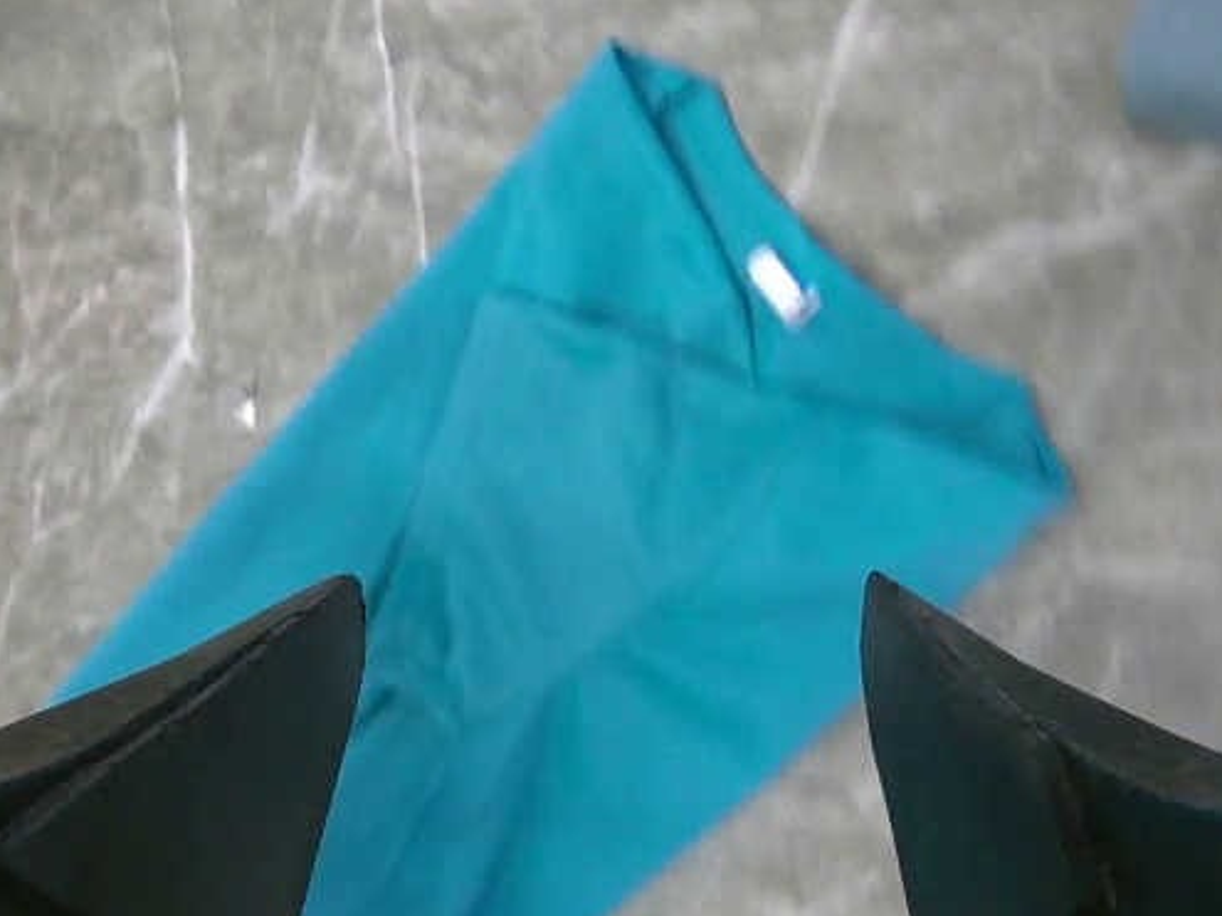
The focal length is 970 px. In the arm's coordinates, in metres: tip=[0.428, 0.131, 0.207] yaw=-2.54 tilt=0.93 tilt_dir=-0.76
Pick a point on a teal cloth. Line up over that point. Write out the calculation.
Teal cloth: pixel (613, 497)
Spot straight below the gripper: (787, 550)
Offset right in the image ≈ -0.063 m
Offset up in the image ≈ 0.018 m
Image right, in the arm's axes = (cos(yaw), sin(yaw)) = (cos(-2.54), sin(-2.54)) = (-0.824, -0.566)
Image up, in the arm's axes = (-sin(yaw), cos(yaw)) = (0.566, -0.824)
Move = offset right · image right + offset up · image up = -0.063 · (-0.824, -0.566) + 0.018 · (0.566, -0.824) = (0.062, 0.021) m
New position = tip + move = (0.428, 0.131) + (0.062, 0.021) = (0.490, 0.152) m
Length of the move = √(0.062² + 0.021²) = 0.065 m
Already lined up (within 0.02 m)? 0.065 ≥ 0.02, so no
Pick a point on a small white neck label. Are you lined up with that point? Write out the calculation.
Small white neck label: pixel (796, 302)
Spot straight below the gripper: (787, 550)
Offset right in the image ≈ 0.004 m
Offset up in the image ≈ 0.083 m
Image right, in the arm's axes = (cos(yaw), sin(yaw)) = (cos(-2.54), sin(-2.54)) = (-0.824, -0.566)
Image up, in the arm's axes = (-sin(yaw), cos(yaw)) = (0.566, -0.824)
Move = offset right · image right + offset up · image up = 0.004 · (-0.824, -0.566) + 0.083 · (0.566, -0.824) = (0.044, -0.071) m
New position = tip + move = (0.428, 0.131) + (0.044, -0.071) = (0.472, 0.060) m
Length of the move = √(0.044² + (-0.071)²) = 0.084 m
Lined up (within 0.02 m)? 0.084 ≥ 0.02, so no
